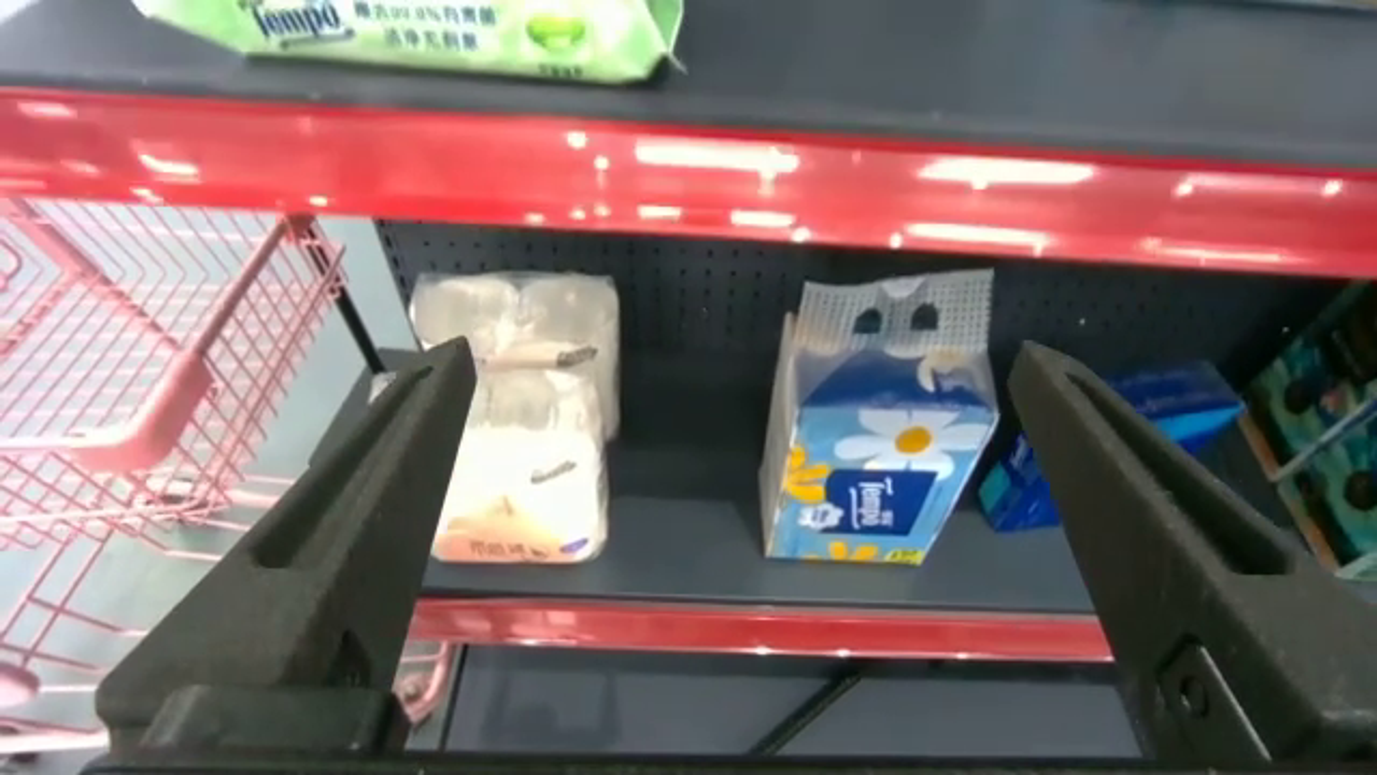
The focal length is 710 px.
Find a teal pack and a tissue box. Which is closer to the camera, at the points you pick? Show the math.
Teal pack: at (883, 405), depth ~ 45.2 cm
Tissue box: at (1313, 395), depth ~ 62.4 cm
Comparison: 45.2 < 62.4
Answer: teal pack
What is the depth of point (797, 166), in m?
0.26
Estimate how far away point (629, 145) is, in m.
0.26
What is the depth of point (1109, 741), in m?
0.88
